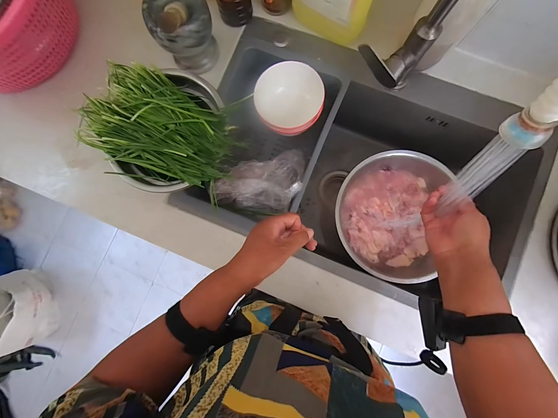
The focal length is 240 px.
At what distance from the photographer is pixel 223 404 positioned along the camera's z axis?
20.2 cm

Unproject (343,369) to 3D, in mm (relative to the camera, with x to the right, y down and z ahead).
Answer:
(73, 180, 271)

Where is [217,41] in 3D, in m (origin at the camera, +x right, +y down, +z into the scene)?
(-0.128, -0.352, 0.504)

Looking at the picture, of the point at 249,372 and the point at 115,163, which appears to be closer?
the point at 249,372

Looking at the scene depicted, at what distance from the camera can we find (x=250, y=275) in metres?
0.298

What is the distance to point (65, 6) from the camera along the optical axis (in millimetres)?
469

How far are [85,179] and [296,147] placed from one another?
0.458 meters

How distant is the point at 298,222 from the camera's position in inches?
13.35

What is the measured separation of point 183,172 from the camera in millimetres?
392

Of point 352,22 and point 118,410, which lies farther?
point 352,22

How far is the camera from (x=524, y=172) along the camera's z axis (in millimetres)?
463

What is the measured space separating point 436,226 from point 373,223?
0.195 metres

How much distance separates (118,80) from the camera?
0.395 meters

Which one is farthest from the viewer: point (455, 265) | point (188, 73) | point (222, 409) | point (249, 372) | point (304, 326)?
point (188, 73)

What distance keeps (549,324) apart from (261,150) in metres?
0.630

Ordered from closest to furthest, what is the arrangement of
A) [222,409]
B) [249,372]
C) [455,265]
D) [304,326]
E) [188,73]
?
[222,409] → [249,372] → [455,265] → [304,326] → [188,73]

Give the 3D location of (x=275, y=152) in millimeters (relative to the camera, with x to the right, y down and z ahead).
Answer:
(-8, -131, 563)

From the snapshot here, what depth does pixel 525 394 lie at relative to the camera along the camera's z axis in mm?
235

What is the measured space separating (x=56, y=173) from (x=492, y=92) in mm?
904

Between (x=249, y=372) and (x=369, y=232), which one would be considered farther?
(x=369, y=232)

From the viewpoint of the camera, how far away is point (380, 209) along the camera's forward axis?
0.588m

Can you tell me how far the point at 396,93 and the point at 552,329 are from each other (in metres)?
0.506

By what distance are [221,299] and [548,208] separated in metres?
0.581
